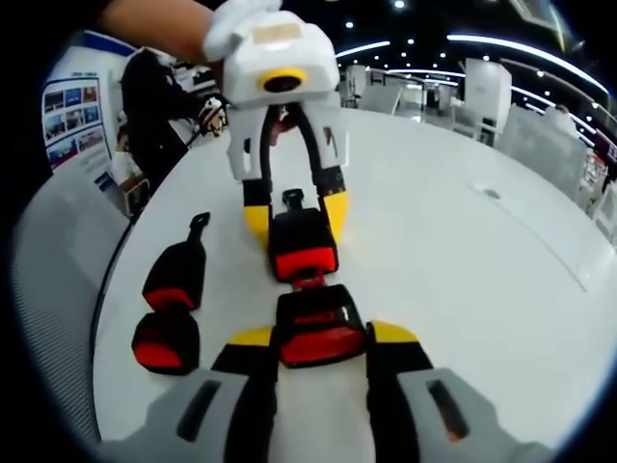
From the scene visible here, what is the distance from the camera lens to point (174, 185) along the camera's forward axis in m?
0.382

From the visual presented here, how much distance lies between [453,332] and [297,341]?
110mm

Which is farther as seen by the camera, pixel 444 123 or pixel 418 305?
pixel 444 123

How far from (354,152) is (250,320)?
386mm

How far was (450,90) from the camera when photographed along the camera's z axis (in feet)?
10.933

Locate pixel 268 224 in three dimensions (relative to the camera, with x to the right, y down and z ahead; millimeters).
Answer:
(-40, -10, 168)

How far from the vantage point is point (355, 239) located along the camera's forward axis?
0.635 ft

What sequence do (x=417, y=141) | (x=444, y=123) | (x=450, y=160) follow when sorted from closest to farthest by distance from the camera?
(x=450, y=160)
(x=417, y=141)
(x=444, y=123)

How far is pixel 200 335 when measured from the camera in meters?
0.123

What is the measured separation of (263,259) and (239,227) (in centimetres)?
6.7

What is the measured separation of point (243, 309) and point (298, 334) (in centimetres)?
6.4

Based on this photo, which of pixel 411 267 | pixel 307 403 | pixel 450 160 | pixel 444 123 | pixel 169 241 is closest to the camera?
pixel 307 403

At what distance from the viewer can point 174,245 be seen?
17.1 centimetres

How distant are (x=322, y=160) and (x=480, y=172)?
419 millimetres

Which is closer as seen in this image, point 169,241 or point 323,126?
point 323,126

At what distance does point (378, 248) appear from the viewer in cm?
18.2

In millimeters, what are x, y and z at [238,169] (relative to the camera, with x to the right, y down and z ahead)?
(-62, -54, 150)

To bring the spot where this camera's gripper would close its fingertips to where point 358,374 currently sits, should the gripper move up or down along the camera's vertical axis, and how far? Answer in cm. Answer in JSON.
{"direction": "down", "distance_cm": 2.1}

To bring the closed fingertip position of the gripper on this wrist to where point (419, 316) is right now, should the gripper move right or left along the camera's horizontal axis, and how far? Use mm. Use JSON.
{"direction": "right", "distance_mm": 71}

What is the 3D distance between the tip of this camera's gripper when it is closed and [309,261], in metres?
0.050

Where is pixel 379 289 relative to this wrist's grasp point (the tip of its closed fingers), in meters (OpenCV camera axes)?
(0.045, -0.021, 0.022)

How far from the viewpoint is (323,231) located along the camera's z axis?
0.161 m

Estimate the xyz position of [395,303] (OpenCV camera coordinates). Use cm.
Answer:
(5.9, 4.9, 13.6)

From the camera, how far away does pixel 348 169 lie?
331 mm

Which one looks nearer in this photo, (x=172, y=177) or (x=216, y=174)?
(x=216, y=174)

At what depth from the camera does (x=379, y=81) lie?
14.792 feet

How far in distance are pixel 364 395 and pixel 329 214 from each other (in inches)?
5.49
